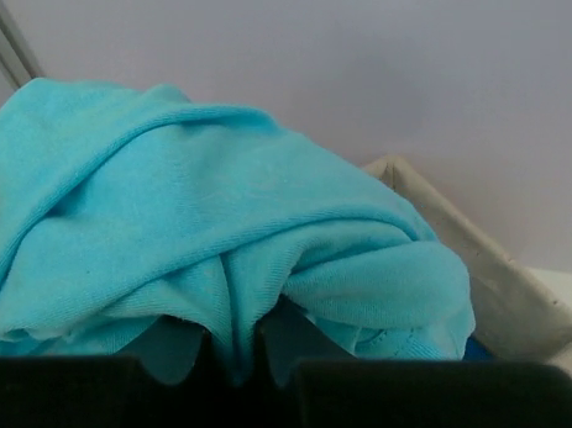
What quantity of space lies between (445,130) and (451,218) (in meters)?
0.09

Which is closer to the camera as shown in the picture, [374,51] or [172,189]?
[172,189]

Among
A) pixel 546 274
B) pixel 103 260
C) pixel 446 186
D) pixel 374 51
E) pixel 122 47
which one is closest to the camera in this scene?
pixel 103 260

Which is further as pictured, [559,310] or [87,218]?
[559,310]

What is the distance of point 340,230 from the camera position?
0.11 metres

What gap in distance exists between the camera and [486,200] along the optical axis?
0.54 meters

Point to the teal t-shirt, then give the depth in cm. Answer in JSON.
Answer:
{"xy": [206, 231], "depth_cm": 10.1}

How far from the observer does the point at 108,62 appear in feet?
1.69

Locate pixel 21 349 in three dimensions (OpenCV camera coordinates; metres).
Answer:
(-0.062, 0.032, 0.108)

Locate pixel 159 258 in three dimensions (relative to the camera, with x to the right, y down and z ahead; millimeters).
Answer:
(-26, 9, 97)

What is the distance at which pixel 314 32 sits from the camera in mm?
428

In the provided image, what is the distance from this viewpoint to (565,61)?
0.39 metres

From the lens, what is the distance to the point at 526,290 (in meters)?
0.41

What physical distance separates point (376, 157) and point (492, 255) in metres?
0.16

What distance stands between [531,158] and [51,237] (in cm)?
47.6

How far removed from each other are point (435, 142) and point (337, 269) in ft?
1.35

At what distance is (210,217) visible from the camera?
0.334ft

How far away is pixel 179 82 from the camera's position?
513 millimetres
